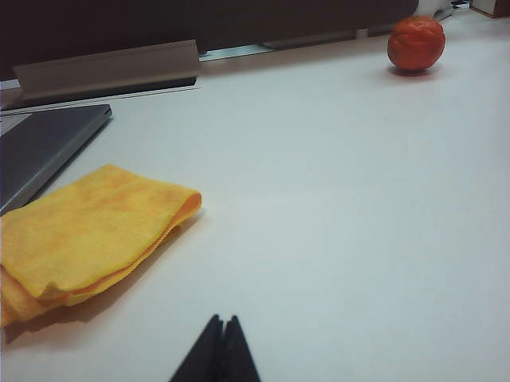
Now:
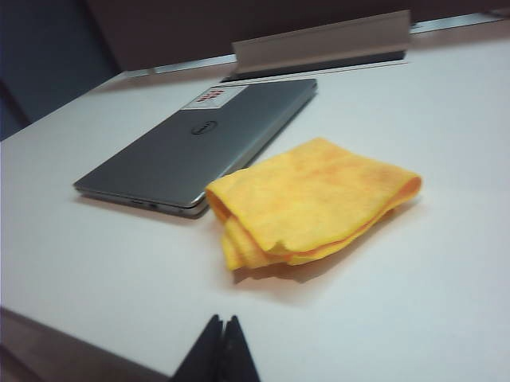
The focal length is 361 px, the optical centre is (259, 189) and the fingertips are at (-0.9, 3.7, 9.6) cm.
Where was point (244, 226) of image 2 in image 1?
[12, 274]
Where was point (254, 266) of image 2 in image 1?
[28, 317]
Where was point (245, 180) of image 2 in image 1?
[17, 222]
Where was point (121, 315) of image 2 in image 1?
out of view
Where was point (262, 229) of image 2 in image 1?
[34, 274]
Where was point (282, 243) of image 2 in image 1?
[54, 285]
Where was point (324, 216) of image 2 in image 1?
[110, 246]
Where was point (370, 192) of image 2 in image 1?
[156, 213]
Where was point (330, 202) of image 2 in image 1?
[117, 230]
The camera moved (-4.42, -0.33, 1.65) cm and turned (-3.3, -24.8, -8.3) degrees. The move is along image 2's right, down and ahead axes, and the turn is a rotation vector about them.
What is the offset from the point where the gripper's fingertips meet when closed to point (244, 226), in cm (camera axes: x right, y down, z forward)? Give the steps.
Match in image 1: (12, 274)
Lens distortion: small
Corrected for the turn = (12, 274) rotated by (3.3, 24.8, 8.3) degrees = (193, 220)
Parallax in x = 193 - 244 = -51 px
Pixels from centre = 193 - 259 = -66 px
Depth = (focal length * move right - pixels from centre * move ahead) / parallax = (361 * (-4.42) - (-66) * 1.65) / (-51) = (-1595.62 - (-108.9)) / (-51) = -1486.72 / (-51) = 29.2 cm
Right of the camera = (x - centre x) * depth / focal length = (244 - 259) * 29.2 / 361 = -1.2 cm
Down from the camera = (y - centre y) * depth / focal length = (226 - 189) * 29.2 / 361 = 3.0 cm
From the fingertips = (right, down, depth) - fingertips = (-1.2, 3.0, 29.2) - (-0.9, 3.7, 9.6) = (-0.3, -0.7, 19.6) cm
Between the fingers? no
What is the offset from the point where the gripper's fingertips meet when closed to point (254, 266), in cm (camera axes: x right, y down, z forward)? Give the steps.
Match in image 1: (28, 317)
Lens distortion: small
Corrected for the turn = (28, 317) rotated by (3.3, 24.8, 8.3) degrees = (200, 258)
Parallax in x = 200 - 254 = -54 px
Pixels from centre = 200 - 259 = -59 px
Depth = (focal length * move right - pixels from centre * move ahead) / parallax = (361 * (-4.42) - (-59) * 1.65) / (-54) = (-1595.62 - (-97.35)) / (-54) = -1498.27 / (-54) = 27.7 cm
Right of the camera = (x - centre x) * depth / focal length = (254 - 259) * 27.7 / 361 = -0.4 cm
Down from the camera = (y - centre y) * depth / focal length = (266 - 189) * 27.7 / 361 = 5.9 cm
From the fingertips = (right, down, depth) - fingertips = (-0.4, 5.9, 27.7) - (-0.9, 3.7, 9.6) = (0.5, 2.2, 18.1) cm
Between the fingers? no
